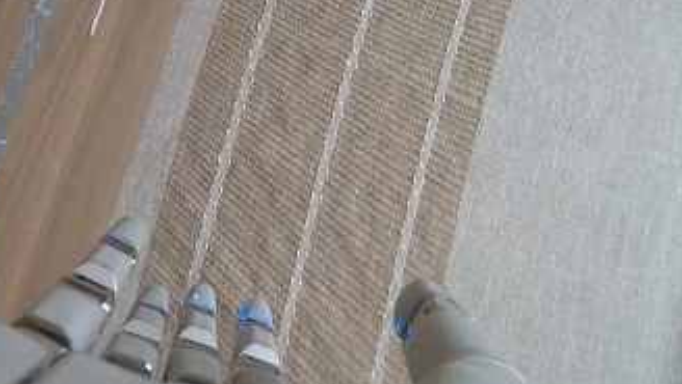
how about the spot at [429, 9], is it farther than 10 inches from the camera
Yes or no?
yes

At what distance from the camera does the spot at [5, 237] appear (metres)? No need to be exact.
about 0.23 metres

